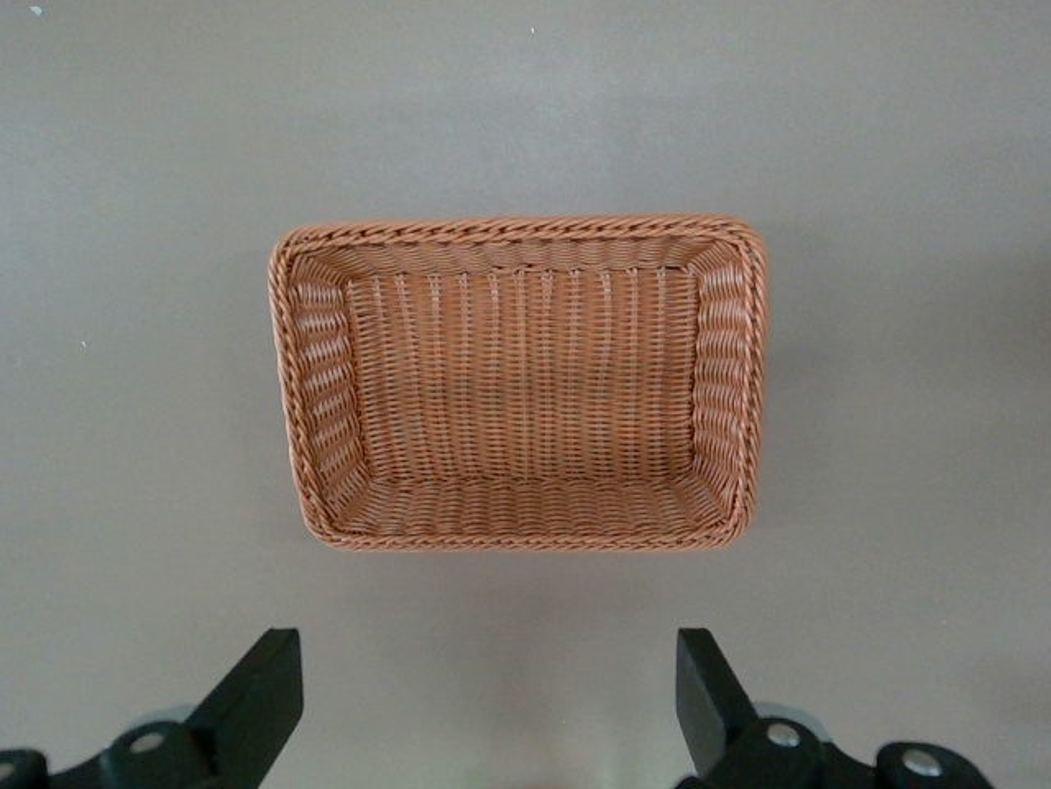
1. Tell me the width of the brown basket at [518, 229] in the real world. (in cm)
24cm.
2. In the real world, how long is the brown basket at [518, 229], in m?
0.35m.
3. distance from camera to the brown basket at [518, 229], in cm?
43cm.
